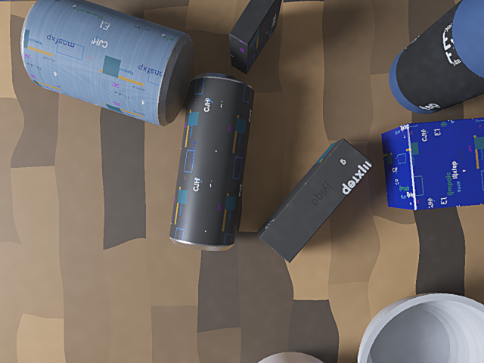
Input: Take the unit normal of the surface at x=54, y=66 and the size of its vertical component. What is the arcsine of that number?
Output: 51 deg
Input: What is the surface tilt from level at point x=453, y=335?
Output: 61 deg
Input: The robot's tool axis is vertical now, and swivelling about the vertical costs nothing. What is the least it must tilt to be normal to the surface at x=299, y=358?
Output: 90 deg
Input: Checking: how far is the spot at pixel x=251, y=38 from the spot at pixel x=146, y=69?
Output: 7.7 centimeters
